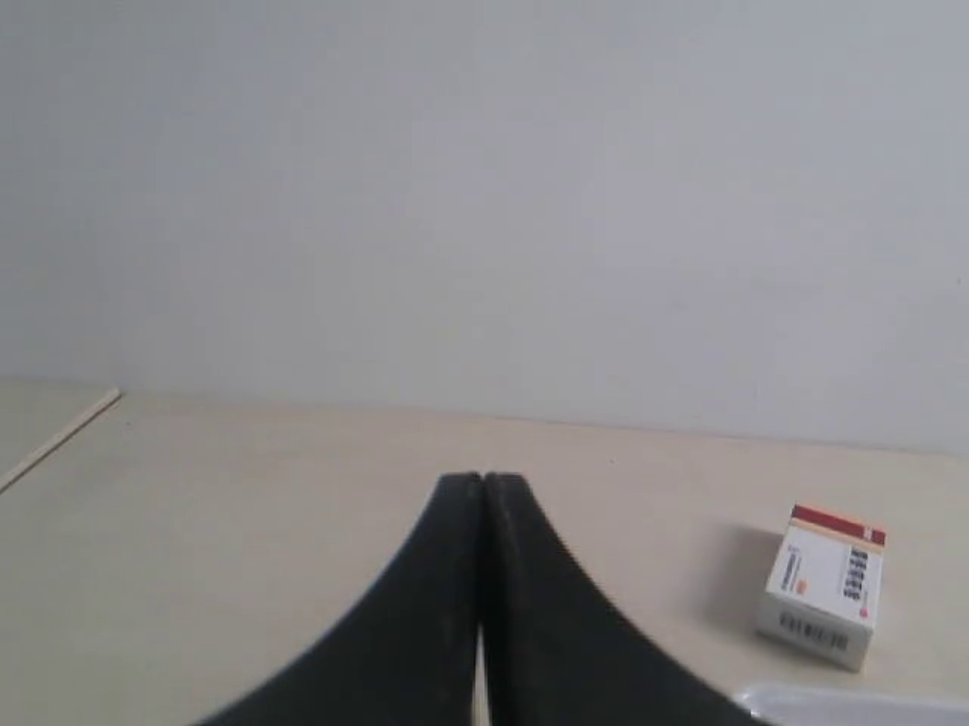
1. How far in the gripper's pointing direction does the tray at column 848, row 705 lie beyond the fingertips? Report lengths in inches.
~7.9 in.
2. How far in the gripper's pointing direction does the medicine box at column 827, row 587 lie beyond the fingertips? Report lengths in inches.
~10.5 in.
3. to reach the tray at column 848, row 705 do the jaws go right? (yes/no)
Yes.
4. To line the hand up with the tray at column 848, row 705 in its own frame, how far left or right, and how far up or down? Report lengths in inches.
Right 7.5 in and down 9.9 in.
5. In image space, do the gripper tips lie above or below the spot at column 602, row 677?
Above.
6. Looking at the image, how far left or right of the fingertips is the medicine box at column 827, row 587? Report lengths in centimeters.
Right 20.6 cm.
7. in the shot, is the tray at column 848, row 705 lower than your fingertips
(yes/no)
Yes.
